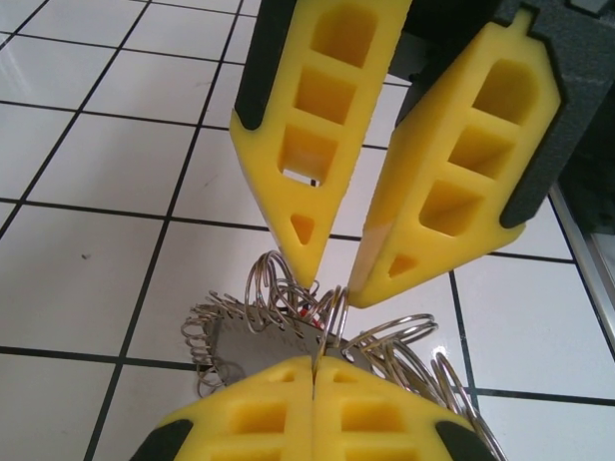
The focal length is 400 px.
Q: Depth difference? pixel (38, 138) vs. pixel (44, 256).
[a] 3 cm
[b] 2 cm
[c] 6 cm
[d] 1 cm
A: [c]
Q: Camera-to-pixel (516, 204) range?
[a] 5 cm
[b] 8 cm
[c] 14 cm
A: [b]
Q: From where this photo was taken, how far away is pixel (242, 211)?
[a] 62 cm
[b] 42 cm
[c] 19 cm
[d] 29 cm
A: [d]
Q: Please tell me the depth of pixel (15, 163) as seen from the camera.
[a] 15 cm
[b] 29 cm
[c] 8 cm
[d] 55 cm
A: [b]
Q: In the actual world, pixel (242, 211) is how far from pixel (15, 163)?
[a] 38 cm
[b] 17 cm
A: [b]
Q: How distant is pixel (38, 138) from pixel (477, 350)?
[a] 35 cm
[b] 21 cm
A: [a]
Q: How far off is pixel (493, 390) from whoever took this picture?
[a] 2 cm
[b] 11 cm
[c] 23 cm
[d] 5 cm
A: [c]
